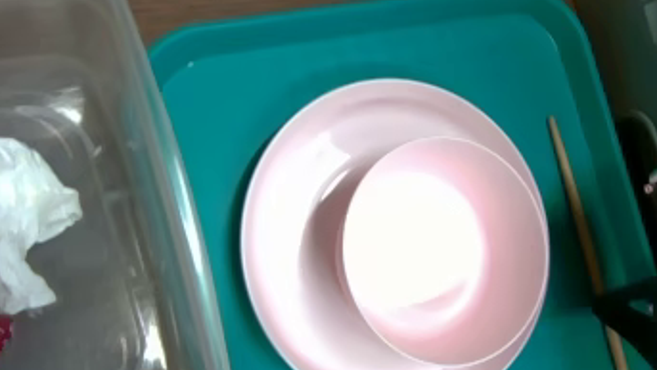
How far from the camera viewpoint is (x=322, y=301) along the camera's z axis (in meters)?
0.337

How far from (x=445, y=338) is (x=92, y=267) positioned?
187 millimetres

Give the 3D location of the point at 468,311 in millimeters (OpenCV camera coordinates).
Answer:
(82, 75, 356)

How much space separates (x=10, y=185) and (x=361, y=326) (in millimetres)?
180

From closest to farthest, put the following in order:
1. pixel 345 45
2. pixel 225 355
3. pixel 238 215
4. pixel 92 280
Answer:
pixel 225 355 → pixel 92 280 → pixel 238 215 → pixel 345 45

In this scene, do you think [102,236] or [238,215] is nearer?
[102,236]

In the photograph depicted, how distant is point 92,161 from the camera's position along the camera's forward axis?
1.055 feet

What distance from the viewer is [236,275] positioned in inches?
13.09

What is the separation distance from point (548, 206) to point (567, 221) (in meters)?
0.018

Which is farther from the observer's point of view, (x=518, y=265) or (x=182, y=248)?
(x=518, y=265)

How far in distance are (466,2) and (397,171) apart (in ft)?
0.403

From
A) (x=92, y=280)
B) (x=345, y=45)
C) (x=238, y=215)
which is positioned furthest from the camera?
(x=345, y=45)

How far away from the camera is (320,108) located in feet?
1.135

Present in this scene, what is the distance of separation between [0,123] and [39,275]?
0.237ft

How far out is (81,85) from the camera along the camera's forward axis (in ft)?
1.053

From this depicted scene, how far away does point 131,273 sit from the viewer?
1.040ft

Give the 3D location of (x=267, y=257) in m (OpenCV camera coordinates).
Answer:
(-0.031, 0.038, 0.330)

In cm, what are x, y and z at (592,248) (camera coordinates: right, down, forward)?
(18.0, 4.3, 40.3)

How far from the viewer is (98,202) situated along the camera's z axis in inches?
12.53

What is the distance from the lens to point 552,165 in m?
0.405

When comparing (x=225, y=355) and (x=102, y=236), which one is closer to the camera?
(x=225, y=355)

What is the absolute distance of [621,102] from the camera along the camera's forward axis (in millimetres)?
419

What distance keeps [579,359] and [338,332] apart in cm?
16.9
